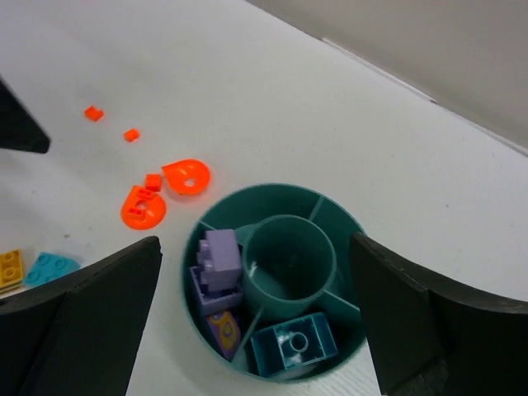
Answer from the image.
Query: The spot occupied by the blue-teal brick at pixel [293, 346] is where the dish at pixel [277, 187] needs to end up; what move in the camera's left/right, up/down and forward/back directions gets it there? (Unit: metres) Count right and down and forward as positive.
Result: [0.008, 0.108, -0.068]
Query: In screen terms, is the blue-teal brick at pixel [293, 346] up or down from the central tube?
Result: down
